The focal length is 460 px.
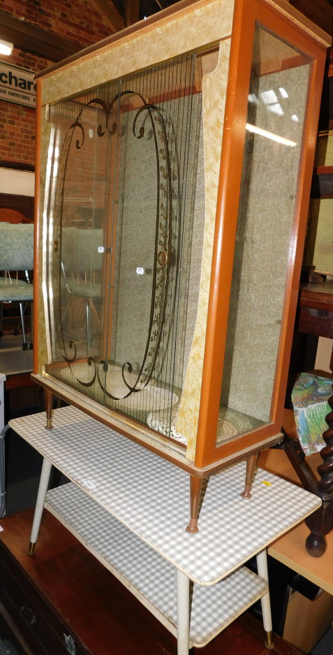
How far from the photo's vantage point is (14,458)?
106 inches

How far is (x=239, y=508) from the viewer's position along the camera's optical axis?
1086 millimetres

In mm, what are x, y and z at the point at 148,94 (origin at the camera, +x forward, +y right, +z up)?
(1041, -41, 529)

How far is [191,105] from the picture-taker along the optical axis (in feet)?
3.11

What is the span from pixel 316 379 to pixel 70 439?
828mm

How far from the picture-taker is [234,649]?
1.22 meters

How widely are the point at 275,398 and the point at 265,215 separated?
439mm

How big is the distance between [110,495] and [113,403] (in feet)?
0.76

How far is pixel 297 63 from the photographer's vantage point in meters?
0.97

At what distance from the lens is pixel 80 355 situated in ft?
4.50

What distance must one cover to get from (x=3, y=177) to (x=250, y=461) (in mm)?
4607

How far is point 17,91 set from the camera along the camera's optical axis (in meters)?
4.72

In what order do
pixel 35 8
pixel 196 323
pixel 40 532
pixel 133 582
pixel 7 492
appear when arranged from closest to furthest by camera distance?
pixel 196 323 < pixel 133 582 < pixel 40 532 < pixel 7 492 < pixel 35 8

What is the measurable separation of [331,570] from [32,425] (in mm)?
942

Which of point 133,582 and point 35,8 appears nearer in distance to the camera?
point 133,582

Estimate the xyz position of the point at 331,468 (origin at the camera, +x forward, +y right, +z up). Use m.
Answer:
(1.14, 0.41, -0.35)

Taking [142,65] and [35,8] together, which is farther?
[35,8]

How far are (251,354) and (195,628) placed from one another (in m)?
0.64

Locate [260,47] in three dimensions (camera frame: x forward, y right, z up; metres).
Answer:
(0.85, 0.17, 0.52)

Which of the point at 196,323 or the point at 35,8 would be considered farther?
the point at 35,8

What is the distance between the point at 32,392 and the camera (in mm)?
3136

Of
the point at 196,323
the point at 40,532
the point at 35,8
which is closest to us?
the point at 196,323

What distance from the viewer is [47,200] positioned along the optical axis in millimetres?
1370
